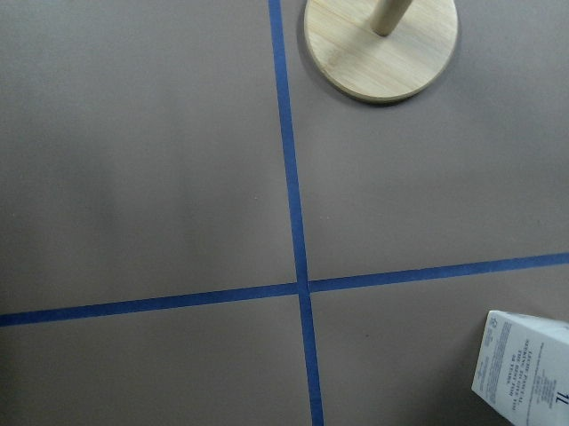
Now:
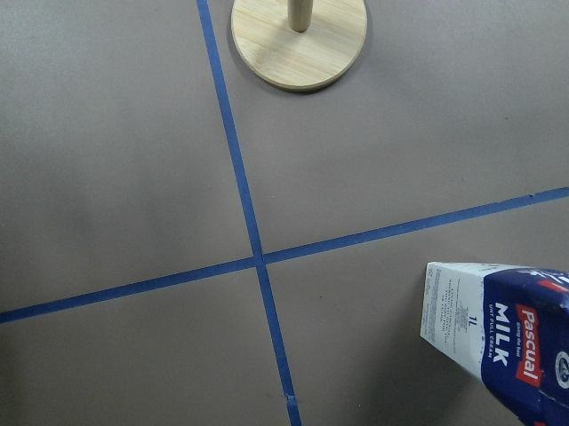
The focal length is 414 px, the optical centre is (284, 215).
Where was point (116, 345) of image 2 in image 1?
[130, 366]
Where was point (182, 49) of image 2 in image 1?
[244, 37]
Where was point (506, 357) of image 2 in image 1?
out of view
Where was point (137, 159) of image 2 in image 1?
[178, 157]
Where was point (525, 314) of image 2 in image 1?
out of view
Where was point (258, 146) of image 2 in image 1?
[317, 159]
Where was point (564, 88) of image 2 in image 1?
out of view
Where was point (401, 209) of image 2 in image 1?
[467, 249]
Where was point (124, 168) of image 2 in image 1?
[161, 165]
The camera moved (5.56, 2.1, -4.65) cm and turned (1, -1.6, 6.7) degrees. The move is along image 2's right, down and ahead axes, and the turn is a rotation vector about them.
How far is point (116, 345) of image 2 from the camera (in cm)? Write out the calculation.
Match in image 1: (130, 366)
Lens distortion: small
Corrected for the turn = (130, 366) rotated by (-1, 1.6, -6.7) degrees = (161, 389)
Disparity in x = 161 − 116 = 45 px
Pixels from centre = 161 − 284 = -123 px
Depth = (focal length × move right − pixels from centre × move ahead) ÷ disparity = (414 × 5.56 − (-123) × (-4.65)) ÷ 45 = (2301.84 − 571.95) ÷ 45 = 1729.89 ÷ 45 = 38.4 cm
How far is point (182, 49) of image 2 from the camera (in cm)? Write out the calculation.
Match in image 1: (244, 37)
Lens distortion: small
Corrected for the turn = (244, 37) rotated by (-1, 1.6, -6.7) degrees = (236, 51)
Disparity in x = 236 − 182 = 54 px
Pixels from centre = 236 − 284 = -48 px
Depth = (focal length × move right − pixels from centre × move ahead) ÷ disparity = (414 × 5.56 − (-48) × (-4.65)) ÷ 54 = (2301.84 − 223.2) ÷ 54 = 2078.64 ÷ 54 = 38.5 cm
